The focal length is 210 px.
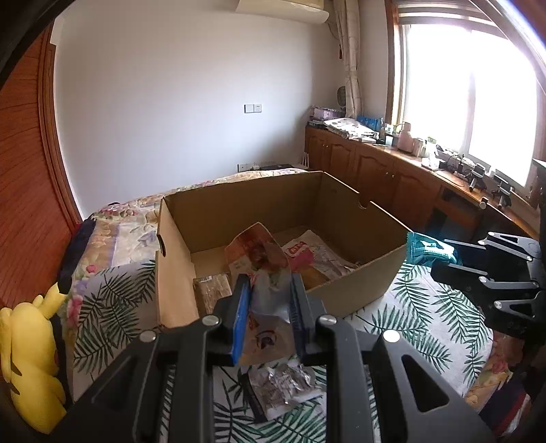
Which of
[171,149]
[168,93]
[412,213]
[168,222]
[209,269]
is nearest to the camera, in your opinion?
[168,222]

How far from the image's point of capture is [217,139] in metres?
1.82

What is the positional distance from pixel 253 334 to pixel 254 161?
213.1 centimetres

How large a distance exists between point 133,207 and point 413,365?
4.232 feet

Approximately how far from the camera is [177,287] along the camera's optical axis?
8.72 inches

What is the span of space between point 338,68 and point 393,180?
5.138 ft

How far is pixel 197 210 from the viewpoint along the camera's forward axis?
341 millimetres

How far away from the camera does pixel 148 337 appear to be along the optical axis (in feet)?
0.20

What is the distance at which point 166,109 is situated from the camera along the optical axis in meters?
1.46

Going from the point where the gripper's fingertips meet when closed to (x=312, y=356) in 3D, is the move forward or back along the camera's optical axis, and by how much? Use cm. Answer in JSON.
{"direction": "back", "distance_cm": 6.5}

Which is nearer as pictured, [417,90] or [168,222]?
[168,222]

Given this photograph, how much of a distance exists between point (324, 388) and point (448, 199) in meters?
1.28

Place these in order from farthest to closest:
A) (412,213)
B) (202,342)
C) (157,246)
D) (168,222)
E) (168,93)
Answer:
(168,93) > (412,213) > (157,246) > (168,222) > (202,342)

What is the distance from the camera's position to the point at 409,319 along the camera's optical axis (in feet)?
0.84

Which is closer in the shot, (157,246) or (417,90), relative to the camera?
(157,246)

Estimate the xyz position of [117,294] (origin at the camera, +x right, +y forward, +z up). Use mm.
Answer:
(-271, 281, -119)

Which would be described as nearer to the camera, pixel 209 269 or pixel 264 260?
pixel 264 260

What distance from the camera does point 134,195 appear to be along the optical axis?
5.689ft

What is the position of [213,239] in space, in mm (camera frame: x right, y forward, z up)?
(-109, 381, -24)

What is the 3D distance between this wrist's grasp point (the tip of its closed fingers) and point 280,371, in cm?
15.0

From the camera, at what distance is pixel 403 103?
1380 millimetres

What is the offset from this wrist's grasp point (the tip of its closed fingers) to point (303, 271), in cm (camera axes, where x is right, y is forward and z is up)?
(5.0, 18.5, -3.5)

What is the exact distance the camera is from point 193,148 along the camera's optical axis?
176.7cm

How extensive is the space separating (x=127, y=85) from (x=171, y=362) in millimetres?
2050

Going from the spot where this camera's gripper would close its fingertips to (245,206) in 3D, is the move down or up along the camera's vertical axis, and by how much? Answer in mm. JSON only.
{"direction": "up", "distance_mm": 70}

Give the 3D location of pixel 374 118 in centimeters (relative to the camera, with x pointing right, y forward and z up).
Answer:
(98.5, 163.6, 103.4)

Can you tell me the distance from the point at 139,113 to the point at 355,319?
201.9cm
